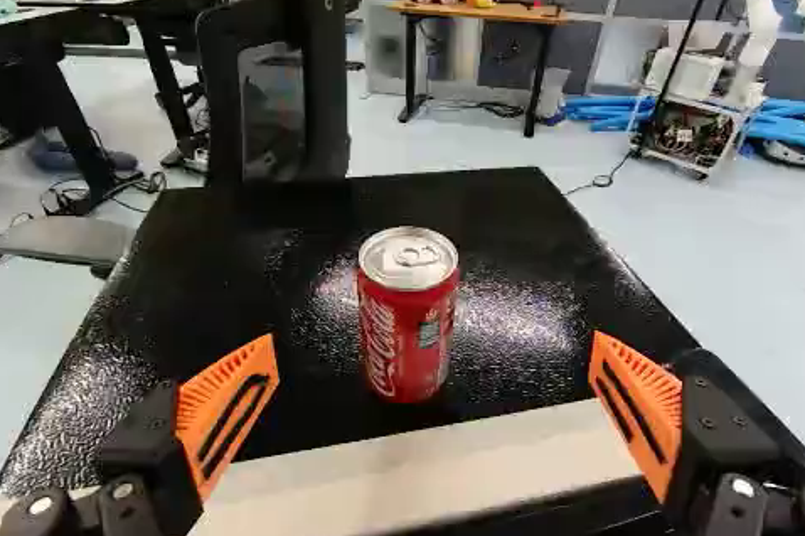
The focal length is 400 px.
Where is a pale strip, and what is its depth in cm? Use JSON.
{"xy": [394, 486], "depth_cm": 22.5}
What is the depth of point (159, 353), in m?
0.287
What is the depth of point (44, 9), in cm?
140.3
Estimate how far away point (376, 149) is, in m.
2.556
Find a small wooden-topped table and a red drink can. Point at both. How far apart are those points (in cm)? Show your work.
Small wooden-topped table: at (480, 10), depth ≈ 238.9 cm
Red drink can: at (410, 316), depth ≈ 21.3 cm
Offset across the image ≈ 153.0 cm
Depth offset = 238.9 - 21.3 = 217.6 cm
Total distance = sqrt(offset across the image^2 + depth offset^2) = sqrt(153.0^2 + 217.6^2) = 266.0 cm
